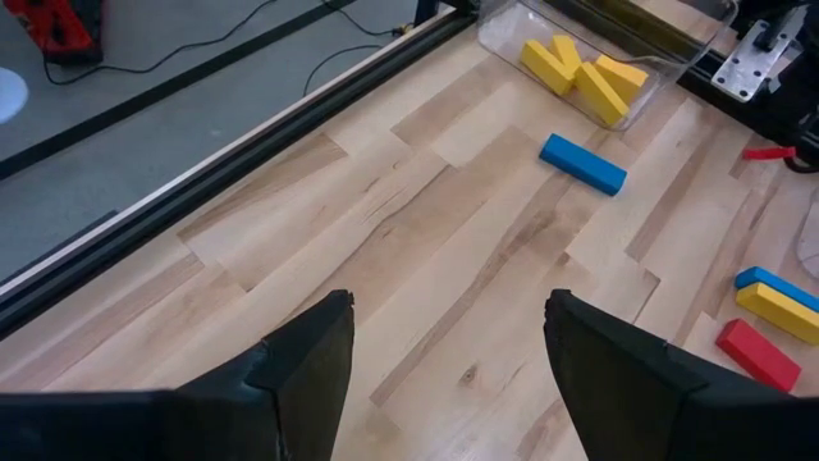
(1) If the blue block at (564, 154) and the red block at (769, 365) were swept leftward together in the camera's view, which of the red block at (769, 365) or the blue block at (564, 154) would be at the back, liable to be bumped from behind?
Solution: the red block
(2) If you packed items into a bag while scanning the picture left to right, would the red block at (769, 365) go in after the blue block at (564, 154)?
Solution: yes
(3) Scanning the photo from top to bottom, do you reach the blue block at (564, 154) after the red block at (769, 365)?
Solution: no
